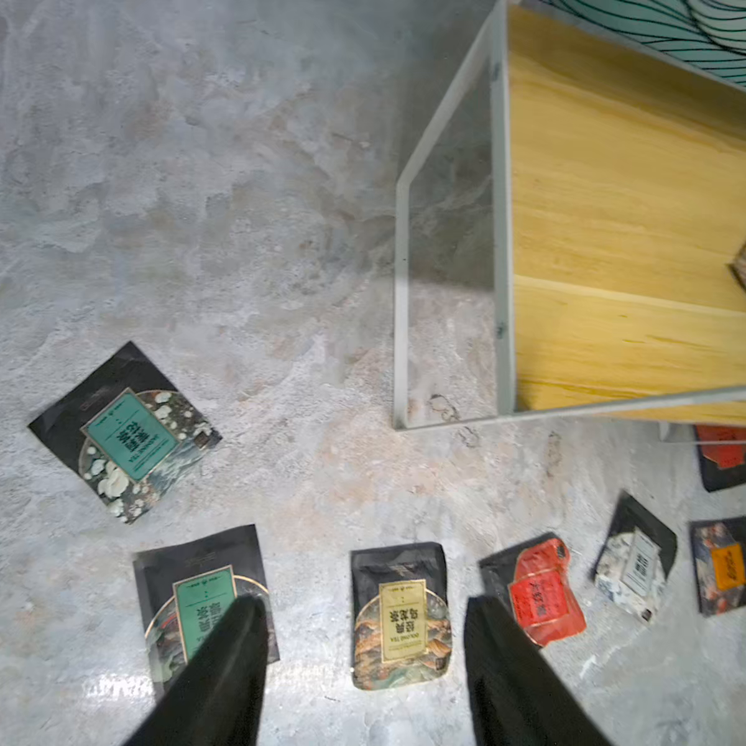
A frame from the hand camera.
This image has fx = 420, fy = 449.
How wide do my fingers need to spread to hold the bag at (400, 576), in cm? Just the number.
7.6
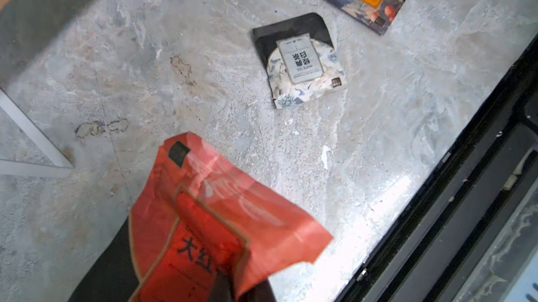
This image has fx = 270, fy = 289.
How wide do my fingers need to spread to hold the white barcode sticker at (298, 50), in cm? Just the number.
3.6
